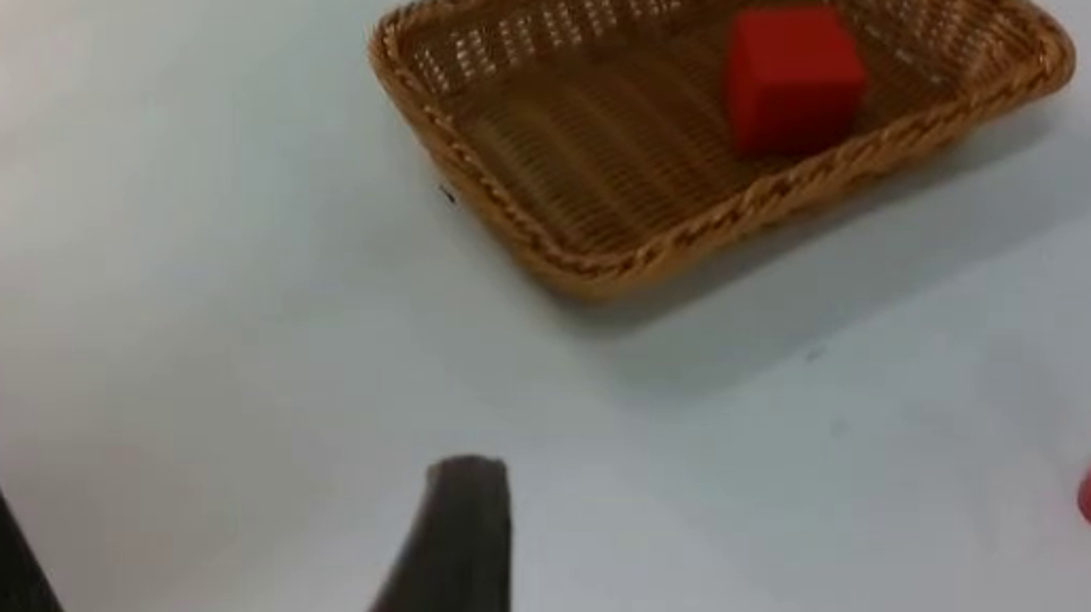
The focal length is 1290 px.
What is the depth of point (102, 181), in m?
0.631
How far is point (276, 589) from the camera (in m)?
0.480
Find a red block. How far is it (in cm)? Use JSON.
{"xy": [795, 68], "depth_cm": 58.2}
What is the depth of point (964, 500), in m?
0.503
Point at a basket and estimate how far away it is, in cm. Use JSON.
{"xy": [556, 83], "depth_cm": 66.1}
